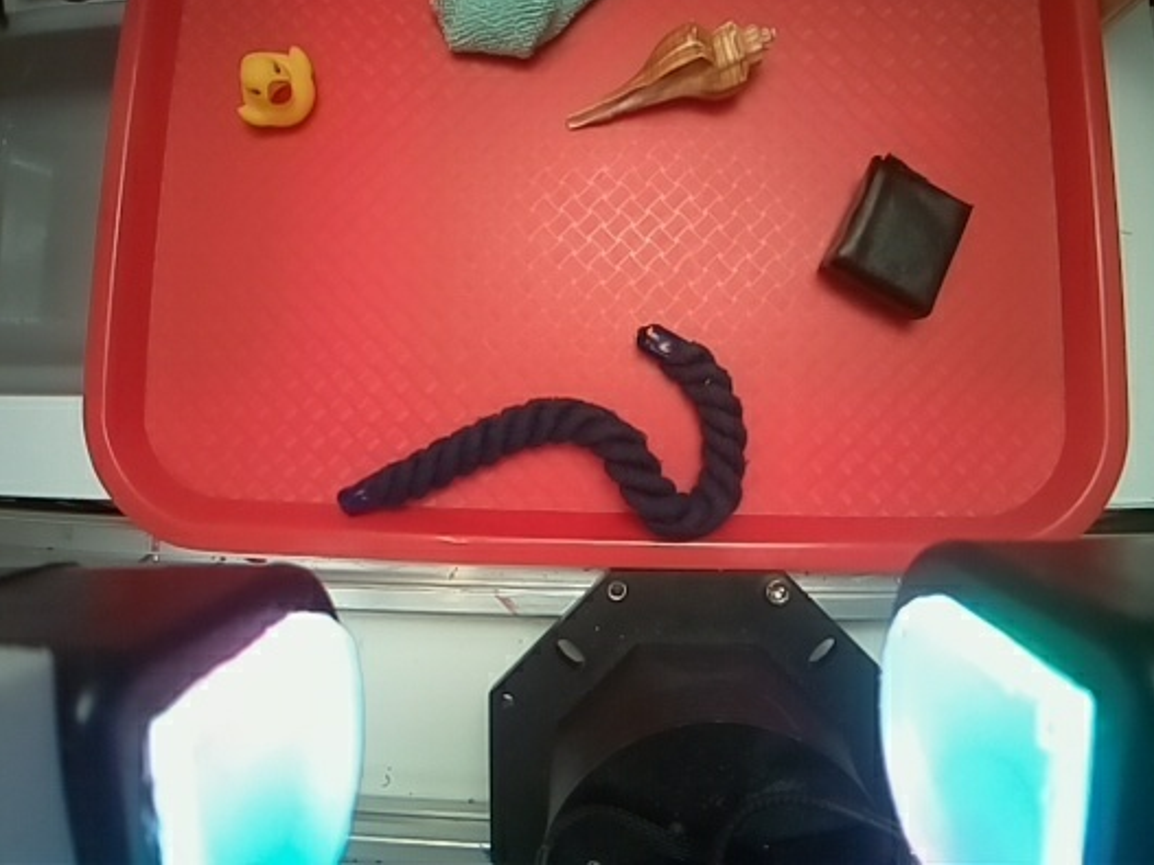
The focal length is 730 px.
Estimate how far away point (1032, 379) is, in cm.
28.4
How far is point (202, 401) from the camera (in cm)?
29.4
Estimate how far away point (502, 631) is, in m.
0.284
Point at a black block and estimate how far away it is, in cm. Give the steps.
Location: (898, 235)
Edge pixels: (870, 297), (927, 181)
Span in pixels = sqrt((927 - 870)^2 + (297 - 181)^2) = 129 px
Real span ≈ 5.1 cm
Depth = focal length * real span / span in pixels = 730 * 5.1 / 129 = 28.9 cm
